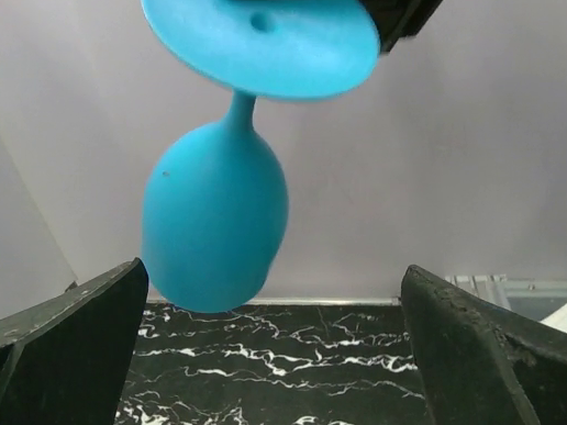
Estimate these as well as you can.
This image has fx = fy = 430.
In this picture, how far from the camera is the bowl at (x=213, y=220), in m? Roughly 0.185 m
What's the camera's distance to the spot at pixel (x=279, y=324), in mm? Roughly 714 mm
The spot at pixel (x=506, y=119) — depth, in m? Roughly 0.568 m
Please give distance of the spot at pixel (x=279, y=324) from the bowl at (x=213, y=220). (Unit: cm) Roughly 56.1 cm
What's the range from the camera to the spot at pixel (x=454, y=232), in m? Roughly 0.681 m
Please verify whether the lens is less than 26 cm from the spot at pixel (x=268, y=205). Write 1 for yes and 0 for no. 1
